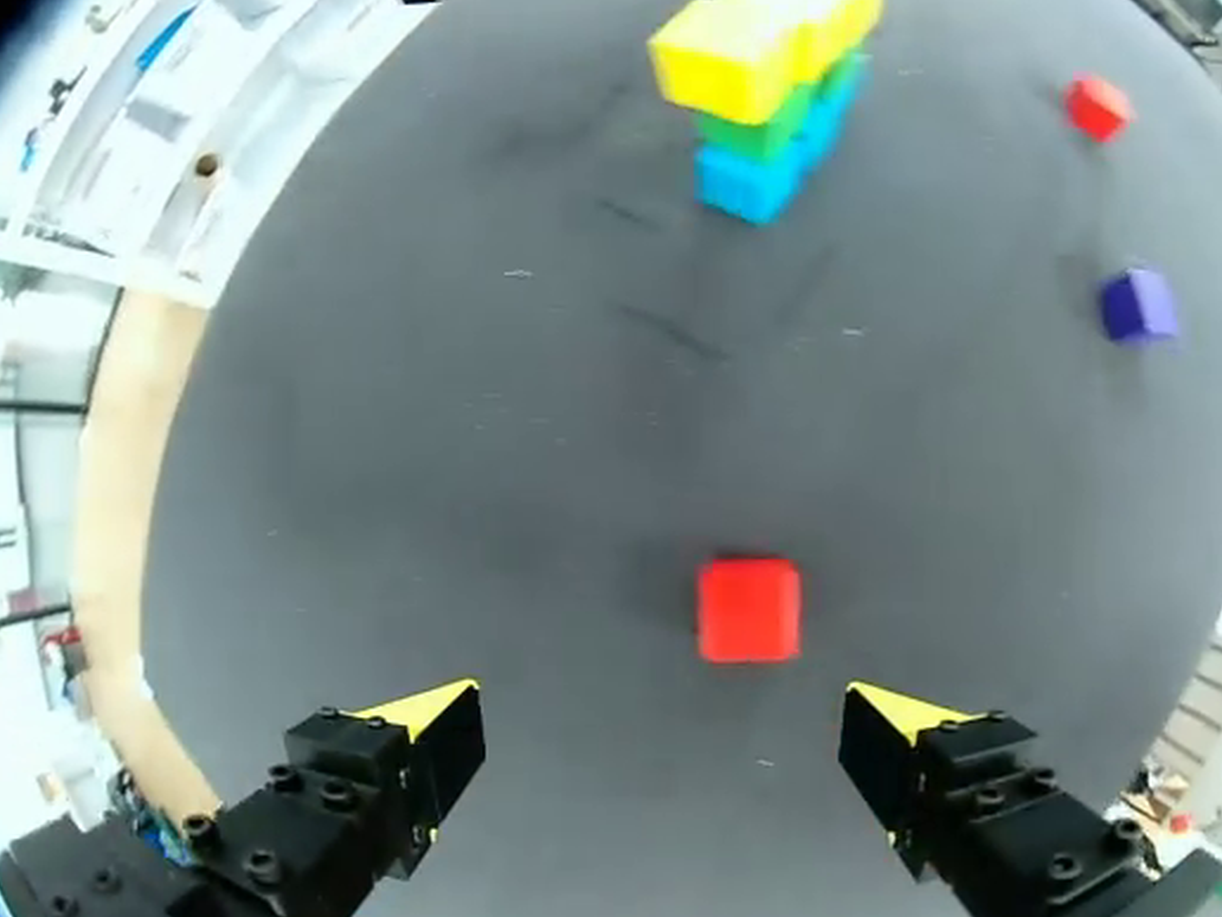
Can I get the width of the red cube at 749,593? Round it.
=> 0.03 meters
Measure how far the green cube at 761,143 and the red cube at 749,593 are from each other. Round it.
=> 0.15 meters
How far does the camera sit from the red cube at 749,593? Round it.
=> 0.16 meters
